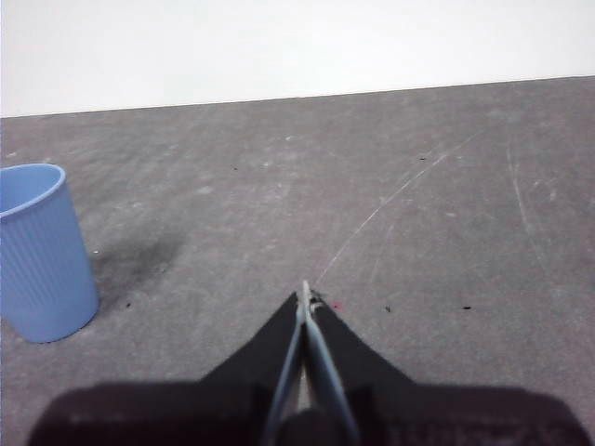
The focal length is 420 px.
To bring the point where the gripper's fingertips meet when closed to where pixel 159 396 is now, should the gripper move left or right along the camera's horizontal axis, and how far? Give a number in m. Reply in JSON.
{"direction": "left", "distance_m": 0.019}

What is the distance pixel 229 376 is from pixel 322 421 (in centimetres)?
3.0

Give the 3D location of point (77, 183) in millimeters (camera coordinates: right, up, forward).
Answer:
(-280, 47, 520)

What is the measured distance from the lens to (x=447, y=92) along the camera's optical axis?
2.232 ft

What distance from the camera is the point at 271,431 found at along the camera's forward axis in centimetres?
7.6

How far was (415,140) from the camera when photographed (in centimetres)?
53.0

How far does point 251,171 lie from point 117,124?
0.332 m

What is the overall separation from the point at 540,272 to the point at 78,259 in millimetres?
329

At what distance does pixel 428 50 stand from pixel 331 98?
0.560 ft

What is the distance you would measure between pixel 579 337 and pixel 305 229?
22.1 centimetres

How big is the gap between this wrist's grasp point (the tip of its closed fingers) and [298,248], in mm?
230

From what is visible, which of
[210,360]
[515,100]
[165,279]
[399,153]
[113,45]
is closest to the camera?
[210,360]

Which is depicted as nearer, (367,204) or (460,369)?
(460,369)

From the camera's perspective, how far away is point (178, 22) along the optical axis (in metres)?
0.684

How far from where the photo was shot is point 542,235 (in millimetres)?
344

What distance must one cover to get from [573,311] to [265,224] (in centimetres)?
25.4

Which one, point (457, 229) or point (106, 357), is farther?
point (457, 229)

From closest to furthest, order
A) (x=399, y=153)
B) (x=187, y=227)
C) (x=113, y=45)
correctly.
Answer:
(x=187, y=227) → (x=399, y=153) → (x=113, y=45)

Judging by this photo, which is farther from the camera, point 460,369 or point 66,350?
point 66,350

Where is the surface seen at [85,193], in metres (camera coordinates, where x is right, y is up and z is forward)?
(-0.257, 0.033, 0.492)

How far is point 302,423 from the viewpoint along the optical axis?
0.343 feet

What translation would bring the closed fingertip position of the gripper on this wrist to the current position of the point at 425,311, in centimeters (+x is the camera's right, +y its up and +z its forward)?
(8.2, -3.6, 15.3)

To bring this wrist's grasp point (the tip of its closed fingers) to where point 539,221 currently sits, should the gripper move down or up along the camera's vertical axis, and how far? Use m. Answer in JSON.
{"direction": "up", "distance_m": 0.026}

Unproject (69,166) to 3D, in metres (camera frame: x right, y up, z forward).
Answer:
(-0.317, 0.074, 0.567)

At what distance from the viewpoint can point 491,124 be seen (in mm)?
547

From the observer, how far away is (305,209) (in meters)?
0.417

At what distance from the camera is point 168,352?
27.9cm
